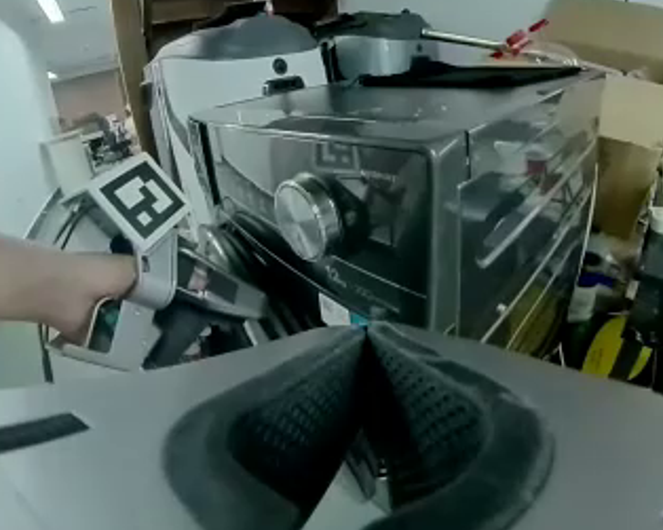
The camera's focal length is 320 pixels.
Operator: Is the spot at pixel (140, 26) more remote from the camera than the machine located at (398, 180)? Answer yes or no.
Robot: Yes
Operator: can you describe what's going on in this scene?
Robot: a dark, boxy kitchen appliance with a round front dial sits in a cluttered room, with other appliances and cardboard around it. on the left, a hand is holding a gripper device with a black and white square marker on it. the dark, textured fingers of the camera's own gripper show at the bottom.
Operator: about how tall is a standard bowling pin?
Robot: a standard bowling pin is about 38 cm (15 inches) tall.
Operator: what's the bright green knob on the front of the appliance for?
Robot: the knob is silver, not green
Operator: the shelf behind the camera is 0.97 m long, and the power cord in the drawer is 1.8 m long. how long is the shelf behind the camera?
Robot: 0.97 m
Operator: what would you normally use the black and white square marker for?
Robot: helping cameras track position
